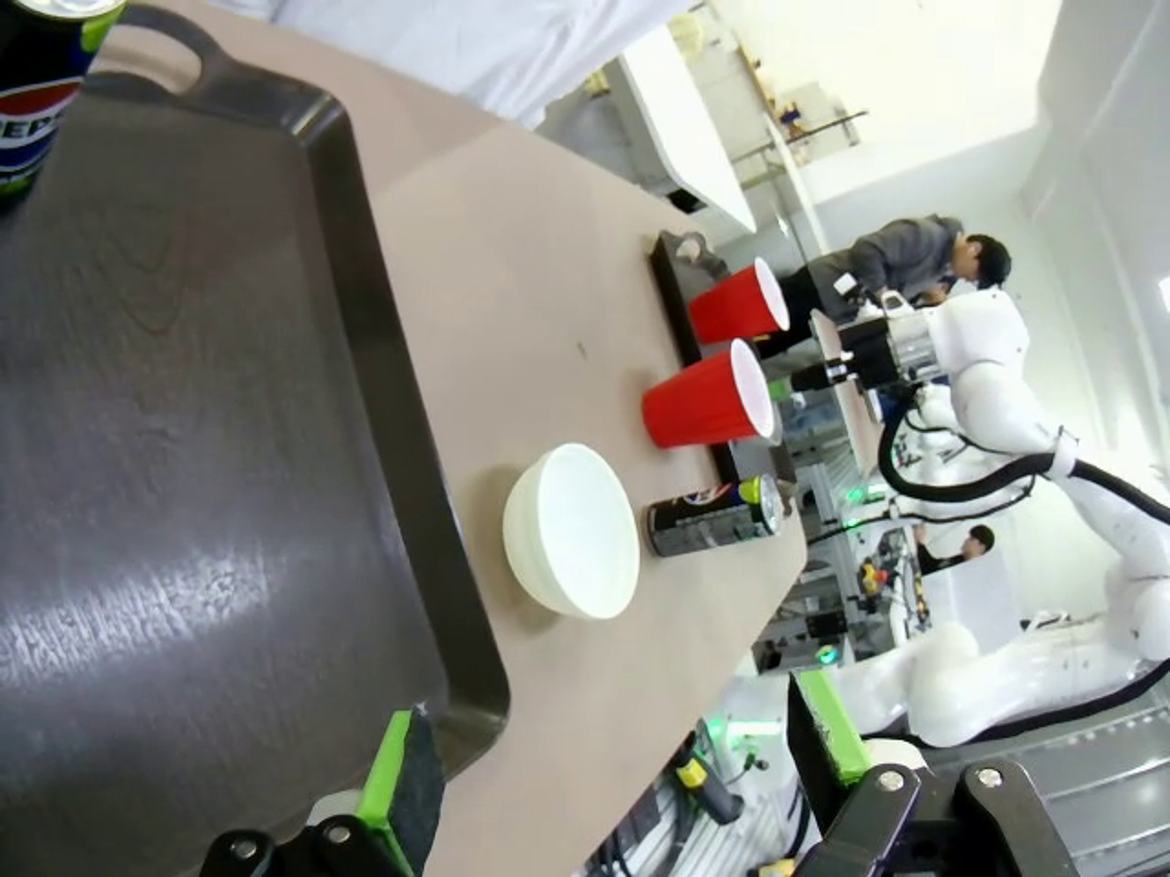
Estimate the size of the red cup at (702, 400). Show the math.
Physical size ≈ 12.0 cm
Opposite edges: (645, 416), (766, 384)
Size in pixels = √((766 − 645)² + (416 − 384)²) = 125 px
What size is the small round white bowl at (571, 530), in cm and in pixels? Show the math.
Physical size ≈ 10.7 cm
Opposite edges: (571, 444), (571, 614)
Size in pixels = 614 − 444 = 170 px
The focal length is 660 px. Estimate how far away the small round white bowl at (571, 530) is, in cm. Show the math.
Distance = focal length × physical size ÷ size in pixels = 660 × 10.7 ÷ 170 = 41.5 cm
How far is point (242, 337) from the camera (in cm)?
29.0
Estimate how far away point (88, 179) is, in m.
0.222
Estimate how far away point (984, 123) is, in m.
2.978
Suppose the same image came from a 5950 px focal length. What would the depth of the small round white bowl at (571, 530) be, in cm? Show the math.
Distance = focal length × physical size ÷ size in pixels = 5950 × 10.7 ÷ 170 = 374.5 cm
